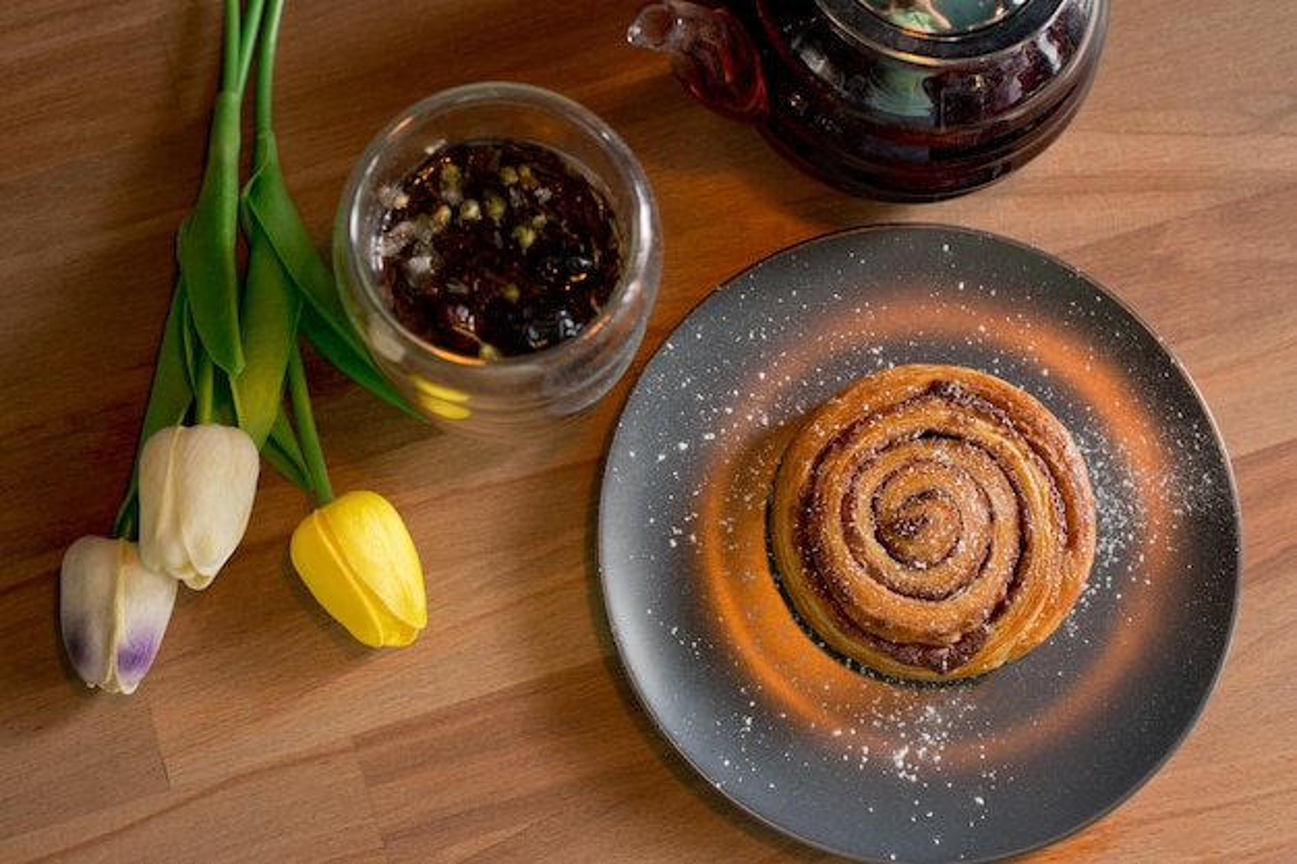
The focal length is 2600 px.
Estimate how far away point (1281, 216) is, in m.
0.90
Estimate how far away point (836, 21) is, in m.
0.80
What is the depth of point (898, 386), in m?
0.86
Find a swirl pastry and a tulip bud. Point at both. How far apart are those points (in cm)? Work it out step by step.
Swirl pastry: pixel (931, 523), depth ~ 85.0 cm
Tulip bud: pixel (195, 498), depth ~ 81.9 cm
Difference in the image plane ~ 23.5 cm
Depth difference = 85.0 - 81.9 = 3.1 cm
Distance = sqrt(difference in the image plane**2 + depth difference**2) = sqrt(23.5**2 + 3.1**2) = 23.7 cm
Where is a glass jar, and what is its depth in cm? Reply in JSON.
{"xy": [541, 369], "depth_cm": 80.2}
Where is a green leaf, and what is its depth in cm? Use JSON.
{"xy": [264, 313], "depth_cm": 85.3}
